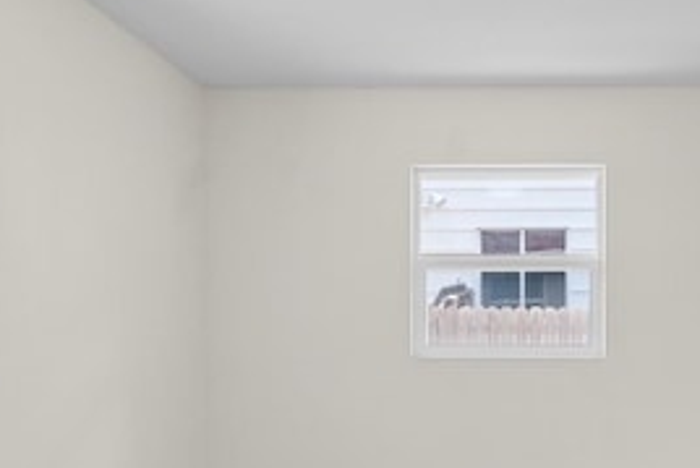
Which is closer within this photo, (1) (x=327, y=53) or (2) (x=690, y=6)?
(2) (x=690, y=6)

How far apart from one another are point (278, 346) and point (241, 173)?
86 cm

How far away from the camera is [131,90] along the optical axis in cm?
362

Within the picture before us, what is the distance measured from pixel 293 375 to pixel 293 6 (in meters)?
1.83

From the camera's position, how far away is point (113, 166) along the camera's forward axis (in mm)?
3452

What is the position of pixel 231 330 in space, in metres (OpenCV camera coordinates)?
(-0.55, 0.47, 4.31)

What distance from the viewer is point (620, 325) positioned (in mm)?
3954

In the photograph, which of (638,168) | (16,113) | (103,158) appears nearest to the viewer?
(16,113)

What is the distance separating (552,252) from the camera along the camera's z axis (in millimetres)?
4106

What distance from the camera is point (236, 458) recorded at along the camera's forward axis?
14.0 ft

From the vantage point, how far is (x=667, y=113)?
156 inches

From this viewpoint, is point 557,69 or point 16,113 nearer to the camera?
point 16,113

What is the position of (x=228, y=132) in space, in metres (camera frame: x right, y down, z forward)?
(-0.56, -0.49, 4.36)

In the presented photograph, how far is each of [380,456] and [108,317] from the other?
4.84 ft

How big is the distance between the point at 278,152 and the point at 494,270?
1203 millimetres

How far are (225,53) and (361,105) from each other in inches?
28.8

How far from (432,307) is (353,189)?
2.26ft

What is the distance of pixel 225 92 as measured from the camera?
439cm

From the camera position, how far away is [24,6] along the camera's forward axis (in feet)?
9.51

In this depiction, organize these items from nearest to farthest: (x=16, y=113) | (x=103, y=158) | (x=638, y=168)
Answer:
(x=16, y=113), (x=103, y=158), (x=638, y=168)

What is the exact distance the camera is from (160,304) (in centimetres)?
383

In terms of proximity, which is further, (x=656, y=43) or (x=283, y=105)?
(x=283, y=105)

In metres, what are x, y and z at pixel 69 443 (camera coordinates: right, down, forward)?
(-0.93, 0.71, 3.08)
